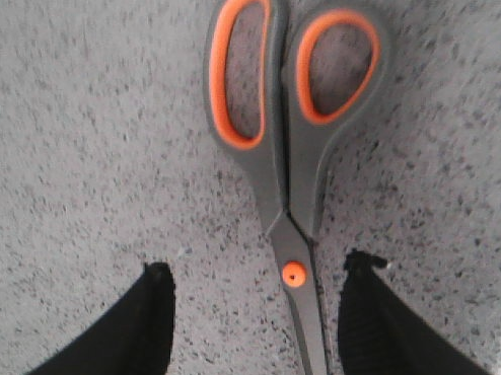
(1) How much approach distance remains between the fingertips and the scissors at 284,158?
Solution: 9.2 cm.
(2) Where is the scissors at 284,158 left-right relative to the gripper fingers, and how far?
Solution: 1.2 cm to the right.
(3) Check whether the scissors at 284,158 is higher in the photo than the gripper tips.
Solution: Yes.
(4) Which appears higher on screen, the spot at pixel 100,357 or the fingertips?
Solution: The fingertips.
